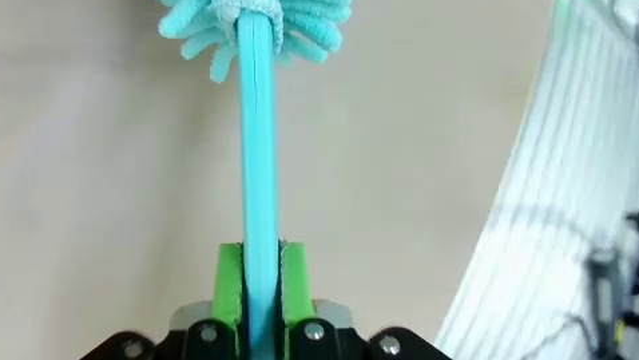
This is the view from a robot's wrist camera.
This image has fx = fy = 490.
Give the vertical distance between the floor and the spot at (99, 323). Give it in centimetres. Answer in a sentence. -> It's 0.0 cm up.
